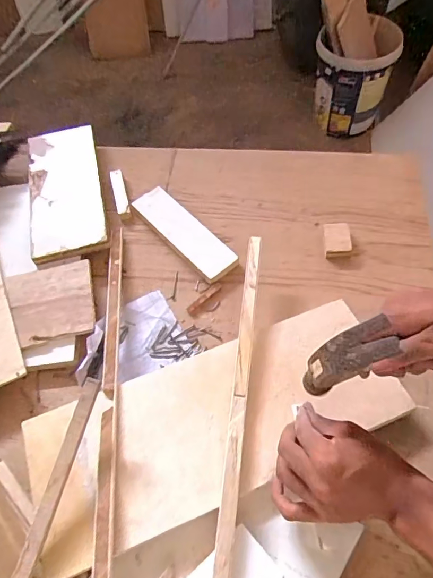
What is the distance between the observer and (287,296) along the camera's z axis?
0.621 m

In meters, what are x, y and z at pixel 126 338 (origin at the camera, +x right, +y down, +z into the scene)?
(-0.129, 0.071, 0.614)

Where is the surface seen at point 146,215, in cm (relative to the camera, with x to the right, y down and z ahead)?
(-11.4, -11.9, 69.6)

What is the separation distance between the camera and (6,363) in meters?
0.578

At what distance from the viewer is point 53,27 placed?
89.71 inches

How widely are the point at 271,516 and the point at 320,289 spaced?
1.019 feet

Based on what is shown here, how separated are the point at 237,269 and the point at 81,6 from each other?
2074 millimetres

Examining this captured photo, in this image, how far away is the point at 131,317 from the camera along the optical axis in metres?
0.630

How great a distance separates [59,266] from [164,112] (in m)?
1.682

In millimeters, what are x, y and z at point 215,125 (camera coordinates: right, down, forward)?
(-4, -814, 2126)

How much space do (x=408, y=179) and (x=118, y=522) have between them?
26.95 inches

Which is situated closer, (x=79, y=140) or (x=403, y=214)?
(x=403, y=214)

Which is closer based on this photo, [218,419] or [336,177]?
[218,419]

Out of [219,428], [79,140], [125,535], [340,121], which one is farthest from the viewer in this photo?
[340,121]

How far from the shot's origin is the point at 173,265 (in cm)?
66.5

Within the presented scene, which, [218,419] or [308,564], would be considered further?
[218,419]

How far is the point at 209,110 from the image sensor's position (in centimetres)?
206.7

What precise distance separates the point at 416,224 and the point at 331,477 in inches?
17.66

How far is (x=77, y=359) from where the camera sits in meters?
0.590

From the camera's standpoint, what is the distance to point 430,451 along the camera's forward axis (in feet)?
1.646

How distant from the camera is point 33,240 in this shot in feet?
2.184

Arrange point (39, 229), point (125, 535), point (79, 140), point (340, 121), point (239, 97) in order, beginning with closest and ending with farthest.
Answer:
point (125, 535) < point (39, 229) < point (79, 140) < point (340, 121) < point (239, 97)

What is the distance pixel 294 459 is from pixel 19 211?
0.596 meters
